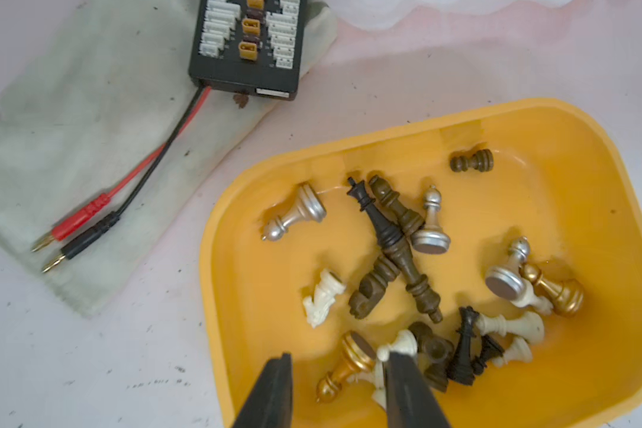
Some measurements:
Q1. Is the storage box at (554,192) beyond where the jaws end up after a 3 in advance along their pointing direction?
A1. Yes

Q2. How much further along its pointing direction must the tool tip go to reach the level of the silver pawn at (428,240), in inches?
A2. 5.4 in forward.

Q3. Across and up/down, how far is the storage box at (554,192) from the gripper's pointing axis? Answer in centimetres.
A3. Move the gripper 15.2 cm to the right and 6.1 cm down.

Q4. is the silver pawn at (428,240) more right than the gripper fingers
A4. Yes

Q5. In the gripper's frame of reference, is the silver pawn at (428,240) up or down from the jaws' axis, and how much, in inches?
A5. Go 2.7 in down.

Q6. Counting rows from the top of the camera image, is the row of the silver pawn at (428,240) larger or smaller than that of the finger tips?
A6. The row number is smaller for the silver pawn at (428,240).

